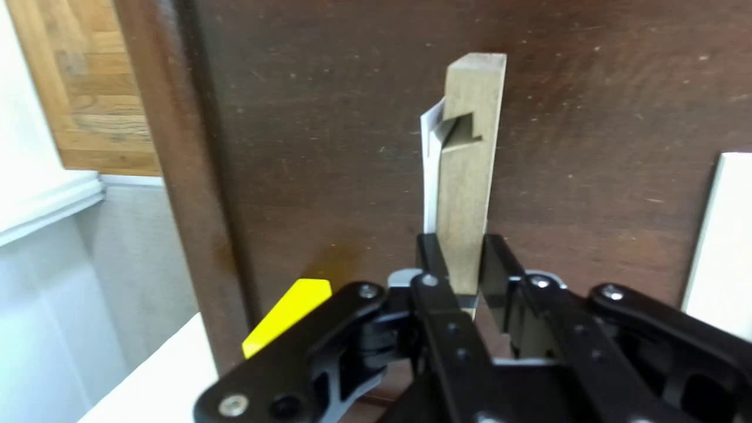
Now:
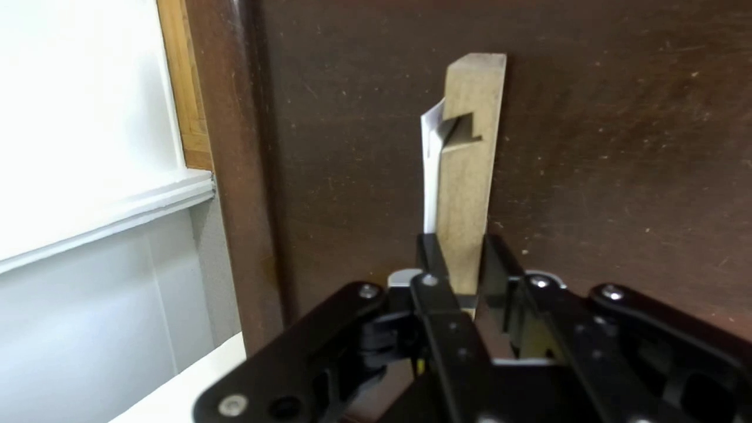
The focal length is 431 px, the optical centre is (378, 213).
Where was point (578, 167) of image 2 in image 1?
[513, 127]
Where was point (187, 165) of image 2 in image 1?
[65, 167]
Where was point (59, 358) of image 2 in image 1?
out of view
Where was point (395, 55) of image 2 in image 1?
[343, 37]
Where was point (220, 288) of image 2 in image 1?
[125, 296]
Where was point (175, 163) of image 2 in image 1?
[51, 165]
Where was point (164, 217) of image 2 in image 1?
[45, 227]
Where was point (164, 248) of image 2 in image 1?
[51, 262]
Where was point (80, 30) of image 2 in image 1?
out of view
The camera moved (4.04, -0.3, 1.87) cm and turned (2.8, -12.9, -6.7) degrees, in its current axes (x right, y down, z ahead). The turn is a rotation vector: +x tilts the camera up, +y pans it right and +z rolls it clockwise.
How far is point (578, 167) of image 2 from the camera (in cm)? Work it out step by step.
Match in image 1: (513, 127)
Lens distortion: small
Without the rotation = (513, 127) rotated by (-2.8, 12.9, 6.7) degrees = (637, 165)
Shift in x = 637 − 578 = 59 px
Pixels from centre = 637 − 378 = 259 px
Depth = (focal length × move right − pixels from centre × move ahead) ÷ shift = (431 × 4.04 − 259 × 1.87) ÷ 59 = (1741.24 − 484.33) ÷ 59 = 1256.91 ÷ 59 = 21.3 cm
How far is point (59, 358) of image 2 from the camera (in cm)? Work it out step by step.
Match in image 1: out of view, so can't triangulate
Estimated depth ≈ 130.0 cm
